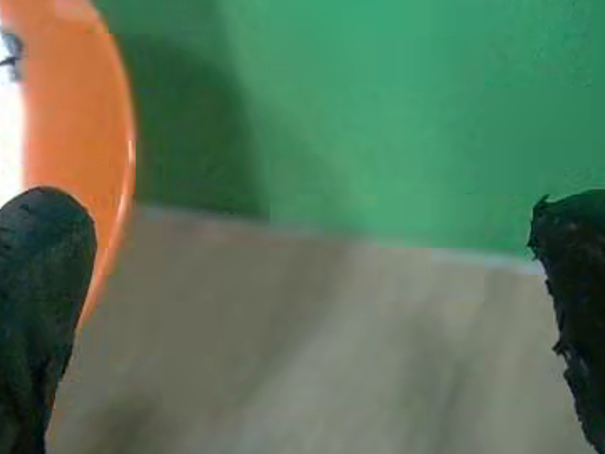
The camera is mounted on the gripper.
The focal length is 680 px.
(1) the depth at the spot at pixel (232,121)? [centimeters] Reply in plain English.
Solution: The spot at pixel (232,121) sits 35.5 centimeters from the camera.
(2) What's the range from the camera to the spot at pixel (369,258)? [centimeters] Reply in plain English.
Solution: The spot at pixel (369,258) sits 37.3 centimeters from the camera.
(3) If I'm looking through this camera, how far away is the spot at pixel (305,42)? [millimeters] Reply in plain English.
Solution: The spot at pixel (305,42) has a depth from the camera of 304 millimeters.
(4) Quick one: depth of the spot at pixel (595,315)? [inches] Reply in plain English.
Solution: The camera sees the spot at pixel (595,315) at a depth of 3.4 inches.
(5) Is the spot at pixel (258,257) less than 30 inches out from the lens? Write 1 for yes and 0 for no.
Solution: 1
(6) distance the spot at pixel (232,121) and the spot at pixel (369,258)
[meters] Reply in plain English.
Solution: The vector from the spot at pixel (232,121) to the spot at pixel (369,258) has a length of 0.105 meters.
